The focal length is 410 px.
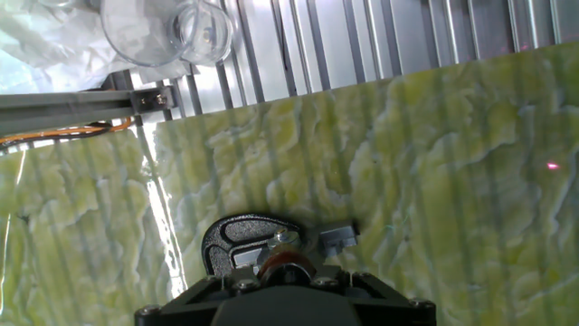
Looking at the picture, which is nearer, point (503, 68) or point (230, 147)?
point (503, 68)

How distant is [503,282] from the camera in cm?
47.5

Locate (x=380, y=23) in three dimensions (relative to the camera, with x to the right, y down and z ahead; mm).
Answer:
(98, -151, 454)

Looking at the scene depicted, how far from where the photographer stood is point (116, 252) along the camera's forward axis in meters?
0.553

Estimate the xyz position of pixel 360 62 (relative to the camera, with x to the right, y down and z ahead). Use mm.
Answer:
(77, -110, 463)

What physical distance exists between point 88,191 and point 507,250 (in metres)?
0.526

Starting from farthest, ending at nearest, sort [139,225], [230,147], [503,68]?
[139,225] > [230,147] > [503,68]

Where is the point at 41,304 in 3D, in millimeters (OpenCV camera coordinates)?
(-358, 208, 585)

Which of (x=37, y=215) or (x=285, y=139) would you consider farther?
(x=37, y=215)

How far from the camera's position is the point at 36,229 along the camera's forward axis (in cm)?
56.7

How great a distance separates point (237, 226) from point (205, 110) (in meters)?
0.148

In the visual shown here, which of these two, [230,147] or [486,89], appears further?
[230,147]

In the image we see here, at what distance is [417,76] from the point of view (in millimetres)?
455

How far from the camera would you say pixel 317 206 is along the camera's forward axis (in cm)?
49.7

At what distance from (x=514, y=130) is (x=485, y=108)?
39mm

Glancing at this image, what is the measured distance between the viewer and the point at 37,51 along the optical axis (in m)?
0.466

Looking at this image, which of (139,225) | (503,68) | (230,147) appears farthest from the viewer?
(139,225)

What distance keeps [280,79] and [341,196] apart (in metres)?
0.157

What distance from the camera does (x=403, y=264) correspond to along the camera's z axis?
1.611 ft

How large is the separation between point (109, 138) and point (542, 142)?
513mm

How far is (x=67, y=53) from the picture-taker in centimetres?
48.8

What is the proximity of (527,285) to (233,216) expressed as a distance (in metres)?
0.351

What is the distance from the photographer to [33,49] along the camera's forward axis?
18.25 inches
